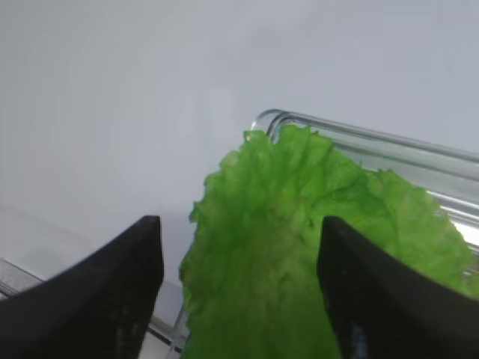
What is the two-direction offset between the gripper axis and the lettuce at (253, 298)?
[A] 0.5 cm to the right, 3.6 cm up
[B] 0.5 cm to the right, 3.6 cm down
B
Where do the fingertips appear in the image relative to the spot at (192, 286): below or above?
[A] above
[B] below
A
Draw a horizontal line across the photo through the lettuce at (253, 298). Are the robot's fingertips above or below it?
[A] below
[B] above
B
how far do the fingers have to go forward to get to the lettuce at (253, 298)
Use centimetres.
1.4 cm.
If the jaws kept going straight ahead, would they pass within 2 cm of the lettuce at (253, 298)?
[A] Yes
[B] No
B
